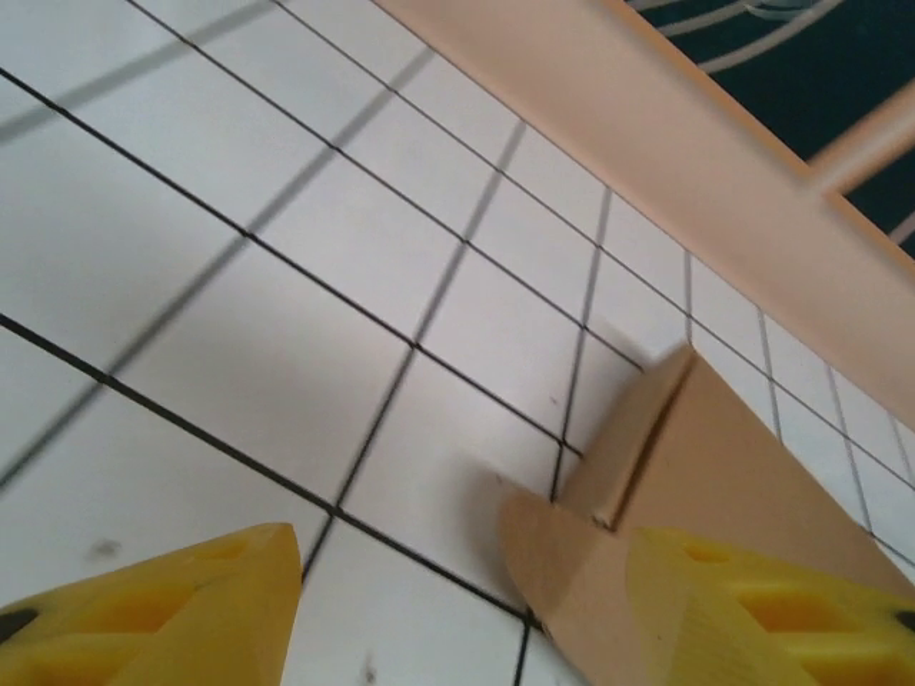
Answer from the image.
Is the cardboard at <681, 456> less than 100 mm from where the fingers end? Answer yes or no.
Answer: no
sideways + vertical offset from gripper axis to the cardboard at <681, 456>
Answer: right 110 mm / down 100 mm
